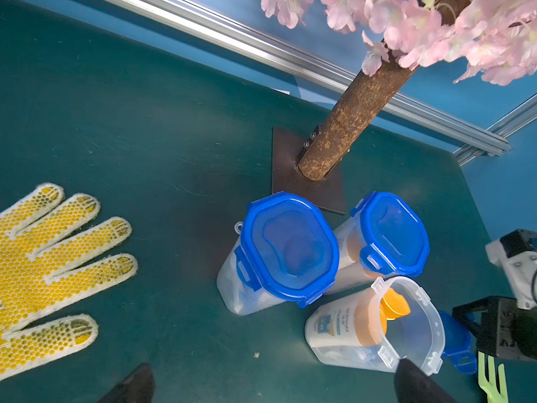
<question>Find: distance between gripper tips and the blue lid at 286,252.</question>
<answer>0.105 meters.</answer>
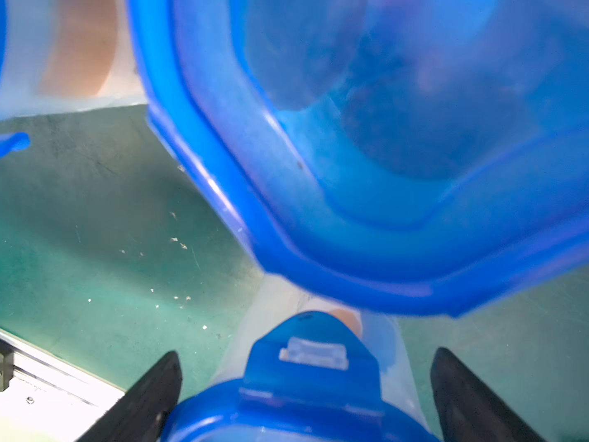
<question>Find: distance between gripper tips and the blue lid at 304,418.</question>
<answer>0.026 meters.</answer>
